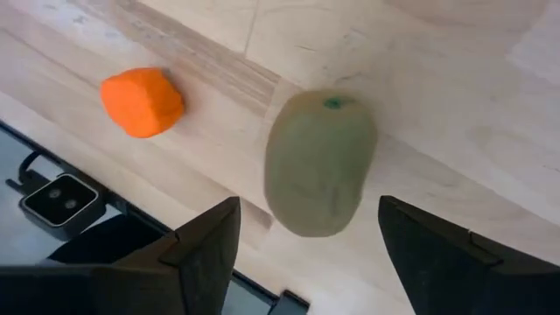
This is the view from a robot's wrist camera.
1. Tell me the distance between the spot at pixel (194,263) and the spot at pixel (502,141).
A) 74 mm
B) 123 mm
B)
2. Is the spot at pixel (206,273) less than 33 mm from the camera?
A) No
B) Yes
A)
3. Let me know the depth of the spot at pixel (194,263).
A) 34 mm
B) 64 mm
B)
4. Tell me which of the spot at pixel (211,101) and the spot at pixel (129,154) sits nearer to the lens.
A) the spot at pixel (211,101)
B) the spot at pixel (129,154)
A)
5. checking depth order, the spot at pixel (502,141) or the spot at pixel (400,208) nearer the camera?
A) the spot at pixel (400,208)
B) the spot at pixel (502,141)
A)
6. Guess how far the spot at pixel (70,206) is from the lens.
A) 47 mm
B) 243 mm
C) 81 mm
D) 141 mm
B)
